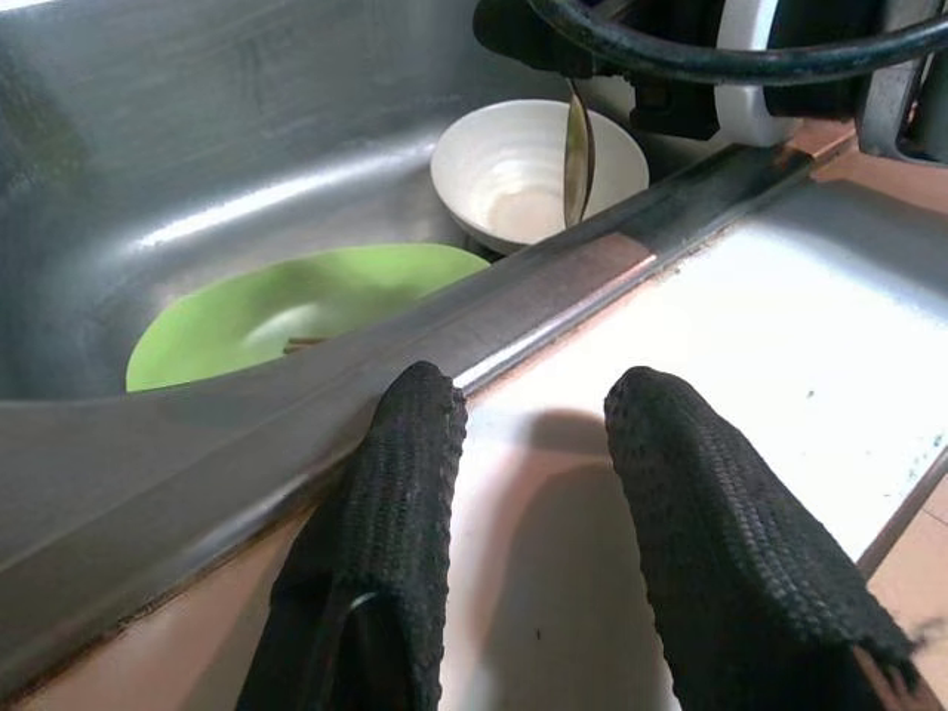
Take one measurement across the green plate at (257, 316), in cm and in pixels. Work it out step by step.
Real span ≈ 21.1 cm
Endpoints: (130, 358), (462, 251)
Apparent span = √((462 - 130)² + (358 - 251)²) = 349 px
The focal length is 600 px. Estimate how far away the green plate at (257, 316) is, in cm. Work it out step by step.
Distance from the camera = focal length · real span / apparent span = 600 · 21.1 / 349 = 36.3 cm
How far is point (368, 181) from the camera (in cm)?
48.7
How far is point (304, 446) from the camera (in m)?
0.105
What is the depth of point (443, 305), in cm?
13.9
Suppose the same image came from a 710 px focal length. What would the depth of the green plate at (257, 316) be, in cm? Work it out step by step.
Distance from the camera = focal length · real span / apparent span = 710 · 21.1 / 349 = 42.9 cm
